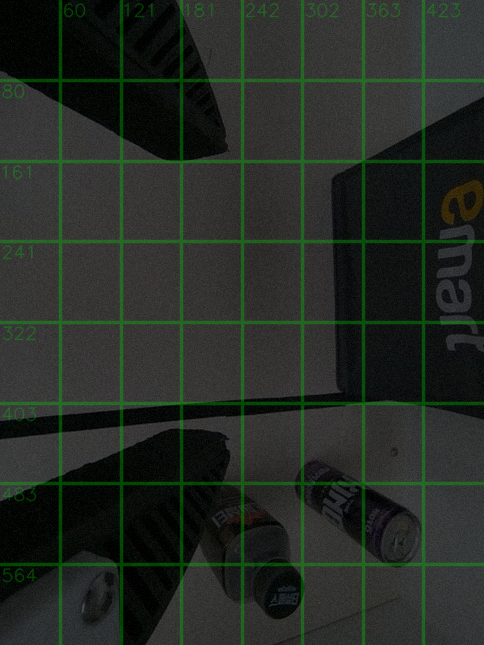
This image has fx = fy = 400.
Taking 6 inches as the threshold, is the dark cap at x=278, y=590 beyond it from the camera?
Yes
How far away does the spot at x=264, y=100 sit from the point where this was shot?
Depth: 19.1 inches.
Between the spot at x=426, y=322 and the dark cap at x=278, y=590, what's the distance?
That's roughly 10.7 inches.
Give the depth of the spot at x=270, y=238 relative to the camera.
Depth: 19.3 inches.
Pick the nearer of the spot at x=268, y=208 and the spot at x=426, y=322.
The spot at x=426, y=322 is closer.
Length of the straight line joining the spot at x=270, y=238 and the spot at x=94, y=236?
roughly 8.1 inches
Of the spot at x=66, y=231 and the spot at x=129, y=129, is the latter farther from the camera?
No
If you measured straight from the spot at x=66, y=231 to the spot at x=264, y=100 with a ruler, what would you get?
11.3 inches or so.
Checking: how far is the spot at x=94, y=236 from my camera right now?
Its depth is about 15.9 inches.
